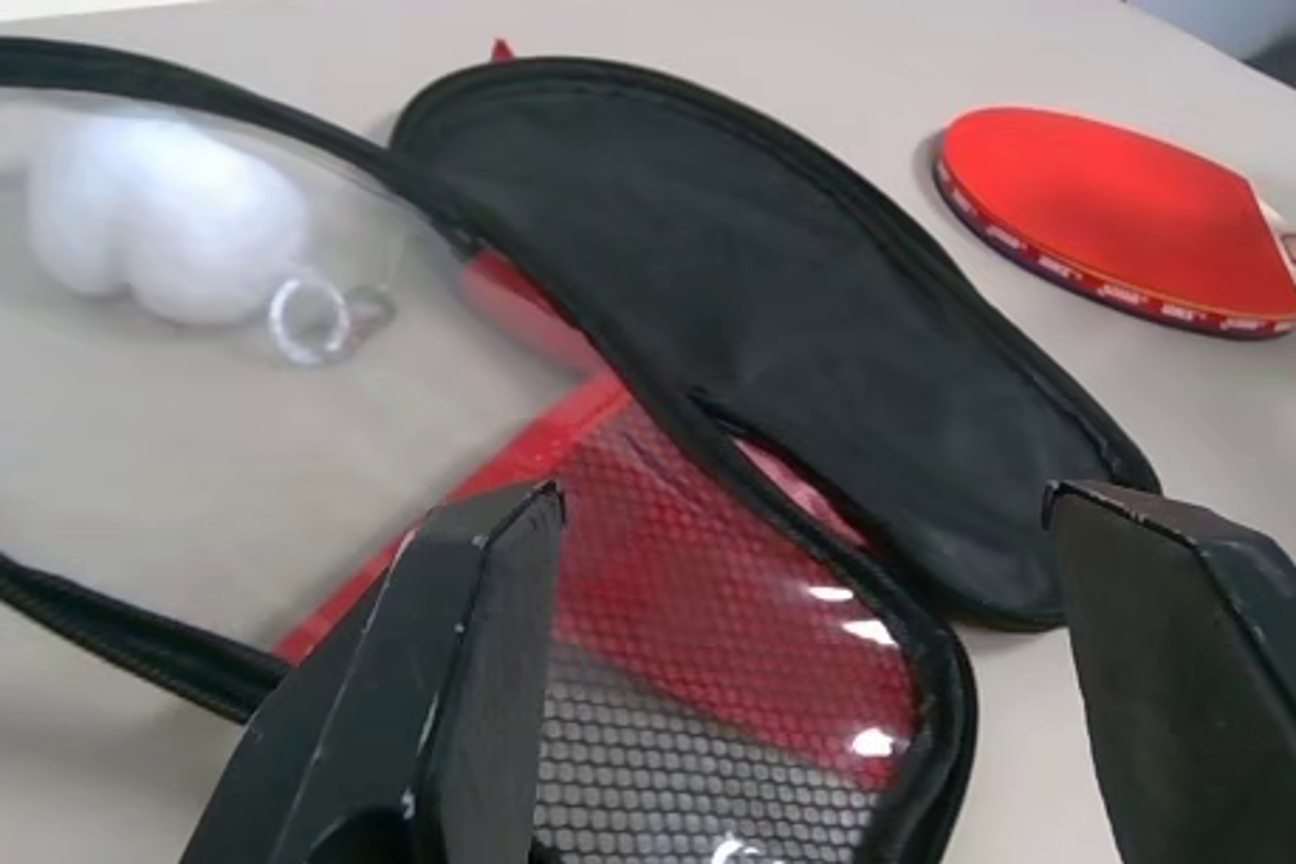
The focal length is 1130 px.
Operator: In this wrist-camera shot, is the table tennis paddle located at [1122, 218] to the right or the left of the white ball located at [148, 207]?
A) left
B) right
Robot: B
Operator: Looking at the gripper camera image, is the white ball located at [148, 207] wider than 3.2 centimeters?
A) Yes
B) No
Robot: A
Operator: camera-relative depth of the table tennis paddle located at [1122, 218] versus the white ball located at [148, 207]: closer or farther?
A) closer
B) farther
Robot: B
